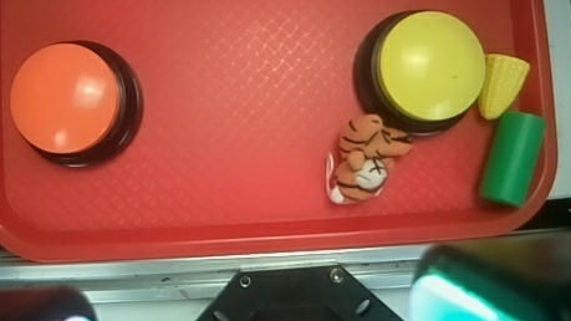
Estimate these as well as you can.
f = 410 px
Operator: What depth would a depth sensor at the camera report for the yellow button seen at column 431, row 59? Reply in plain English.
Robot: About 0.261 m.
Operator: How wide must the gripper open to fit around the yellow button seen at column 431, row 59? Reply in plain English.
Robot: Approximately 0.070 m.
